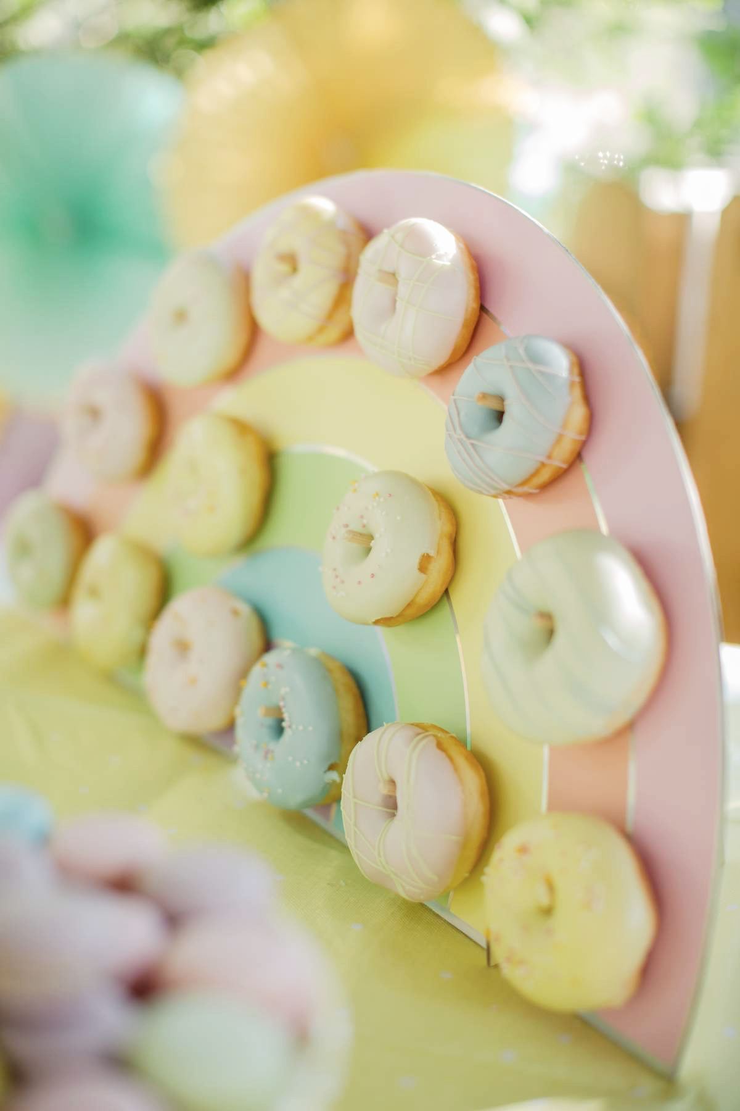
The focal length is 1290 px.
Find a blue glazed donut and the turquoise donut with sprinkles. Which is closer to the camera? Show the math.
Blue glazed donut: at (516, 416), depth: about 52.2 cm
Turquoise donut with sprinkles: at (298, 727), depth: about 60.2 cm
Comparison: 52.2 < 60.2
Closer to the camera: blue glazed donut
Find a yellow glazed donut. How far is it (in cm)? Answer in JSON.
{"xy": [568, 911], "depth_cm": 48.2}
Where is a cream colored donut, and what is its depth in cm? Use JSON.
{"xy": [573, 640], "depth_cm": 48.4}
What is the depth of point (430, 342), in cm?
57.3
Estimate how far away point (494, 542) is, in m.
0.572
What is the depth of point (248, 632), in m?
0.696
